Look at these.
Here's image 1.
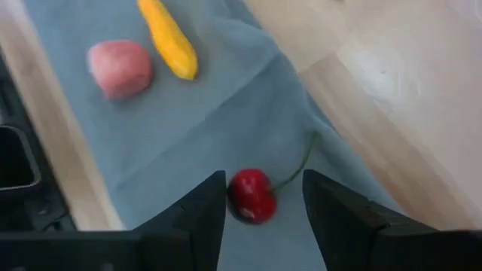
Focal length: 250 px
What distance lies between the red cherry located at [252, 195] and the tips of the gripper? The distance separating the red cherry located at [252, 195] from the fingertips is 0.4 inches.
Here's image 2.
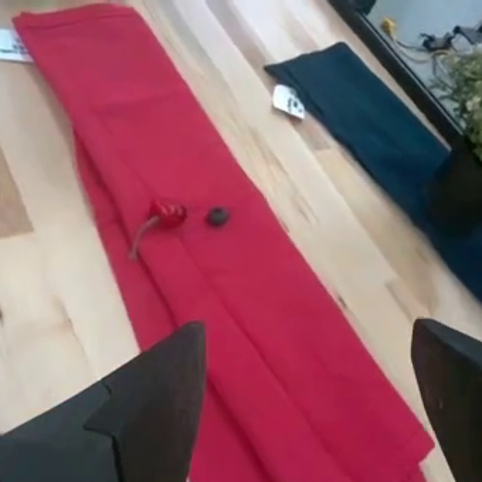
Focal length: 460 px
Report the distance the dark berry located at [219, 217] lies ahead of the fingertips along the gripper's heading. Along where the gripper points, the separation between its tips and the dark berry located at [219, 217] is 9.2 inches.
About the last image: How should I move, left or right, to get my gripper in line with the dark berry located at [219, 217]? With respect to the fingers, the dark berry located at [219, 217] is located on the left.
